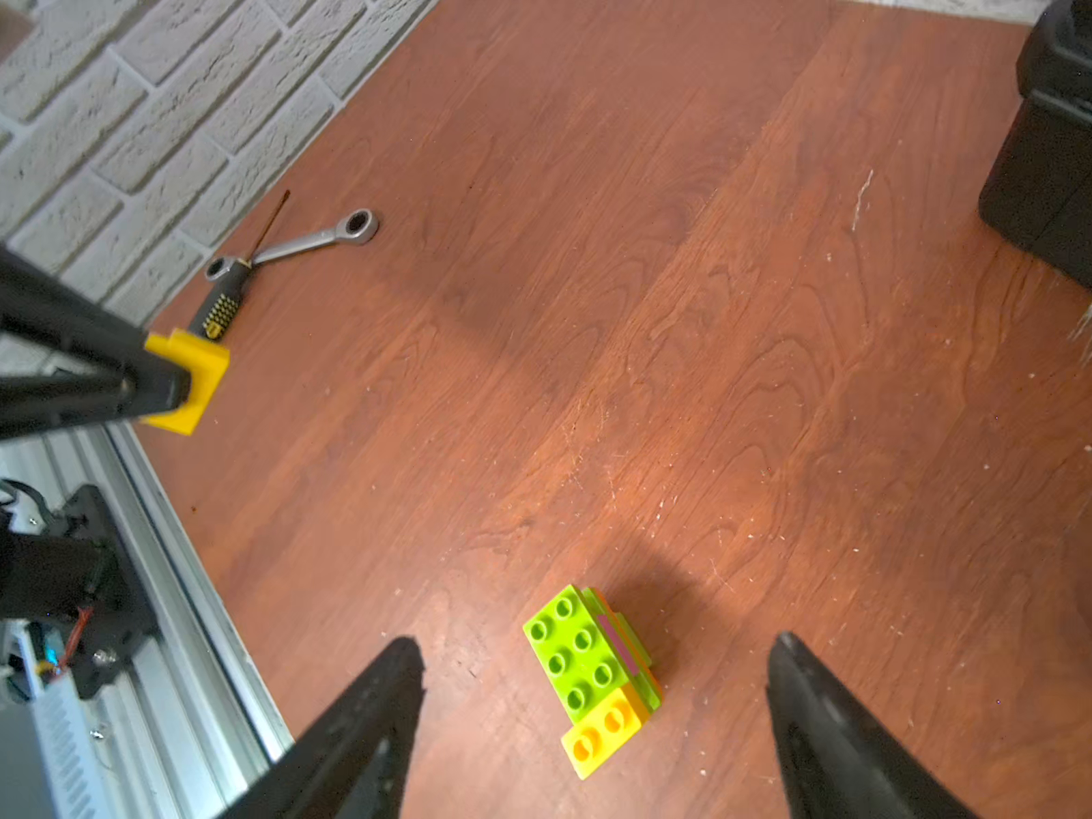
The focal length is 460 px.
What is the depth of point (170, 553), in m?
0.415
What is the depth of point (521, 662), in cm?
28.6
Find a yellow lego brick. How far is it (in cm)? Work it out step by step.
Position in the image: (620, 714)
Opposite edges: (571, 761), (639, 696)
Apparent size = sqrt((639 - 571)**2 + (761 - 696)**2) = 94 px
True size ~ 3.8 cm
Depth = focal length * true size / apparent size = 460 * 3.8 / 94 = 18.6 cm
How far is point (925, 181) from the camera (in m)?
0.313
